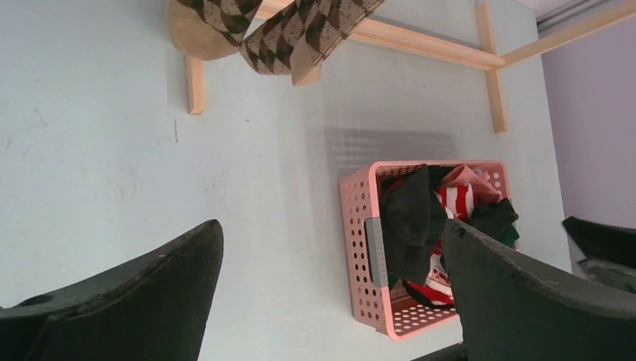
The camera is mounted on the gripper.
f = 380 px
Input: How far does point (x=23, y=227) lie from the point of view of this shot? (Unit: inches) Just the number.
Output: 13.0
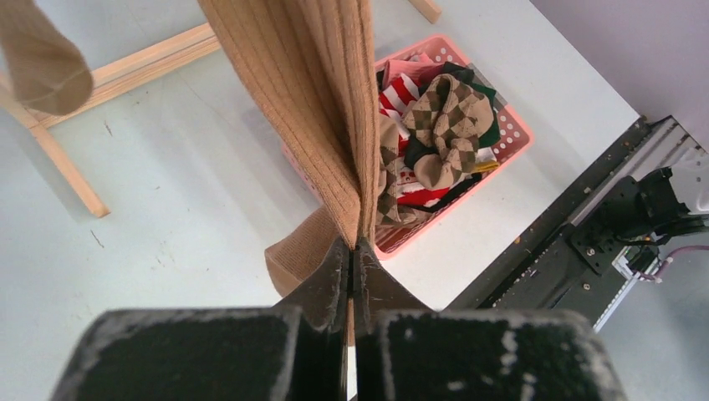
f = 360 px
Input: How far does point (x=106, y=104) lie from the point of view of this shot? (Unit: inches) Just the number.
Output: 17.8
